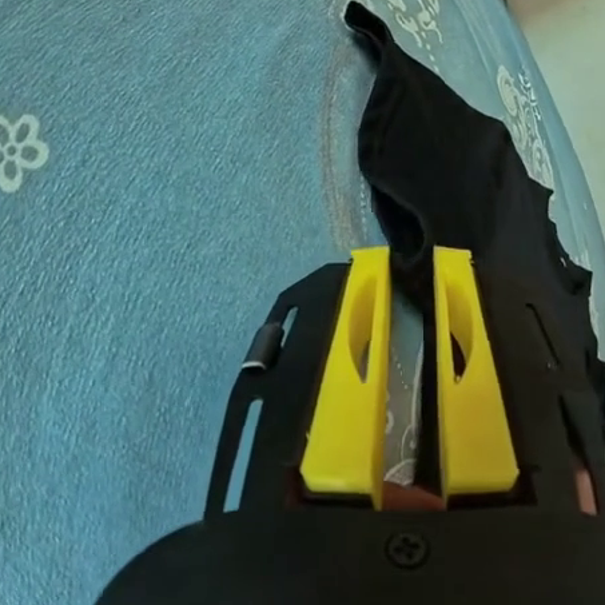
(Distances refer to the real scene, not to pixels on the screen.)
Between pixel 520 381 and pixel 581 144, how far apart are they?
0.955m

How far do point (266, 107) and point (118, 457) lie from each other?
144mm

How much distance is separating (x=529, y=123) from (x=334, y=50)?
0.442 metres

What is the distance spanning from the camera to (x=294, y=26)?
167 millimetres

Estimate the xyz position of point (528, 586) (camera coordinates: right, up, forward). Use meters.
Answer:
(0.029, -0.043, 0.039)

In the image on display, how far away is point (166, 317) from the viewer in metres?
0.120

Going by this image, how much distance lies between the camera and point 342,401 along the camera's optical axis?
7.7 centimetres

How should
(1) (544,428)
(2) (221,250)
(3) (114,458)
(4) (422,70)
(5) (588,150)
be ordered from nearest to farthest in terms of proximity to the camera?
(1) (544,428) → (3) (114,458) → (2) (221,250) → (4) (422,70) → (5) (588,150)

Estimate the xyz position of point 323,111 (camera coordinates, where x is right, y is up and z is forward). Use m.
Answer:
(0.007, 0.096, 0.176)

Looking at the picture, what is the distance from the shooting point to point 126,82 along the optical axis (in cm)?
11.3

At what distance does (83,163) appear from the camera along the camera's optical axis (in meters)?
0.105

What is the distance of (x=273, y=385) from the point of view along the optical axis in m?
0.083

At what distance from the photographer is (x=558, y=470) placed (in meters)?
0.054

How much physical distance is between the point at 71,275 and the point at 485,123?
1.140 feet

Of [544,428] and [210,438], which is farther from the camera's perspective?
[210,438]

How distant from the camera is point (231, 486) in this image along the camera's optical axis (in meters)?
0.072

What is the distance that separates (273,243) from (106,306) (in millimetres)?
68

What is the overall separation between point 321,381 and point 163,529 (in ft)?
0.261

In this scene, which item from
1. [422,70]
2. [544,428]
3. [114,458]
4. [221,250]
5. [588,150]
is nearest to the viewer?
[544,428]

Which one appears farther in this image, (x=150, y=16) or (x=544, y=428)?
(x=150, y=16)

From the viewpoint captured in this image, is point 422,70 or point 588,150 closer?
point 422,70

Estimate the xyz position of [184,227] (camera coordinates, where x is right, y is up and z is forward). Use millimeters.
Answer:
(-41, 25, 127)

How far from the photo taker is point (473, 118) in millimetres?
287
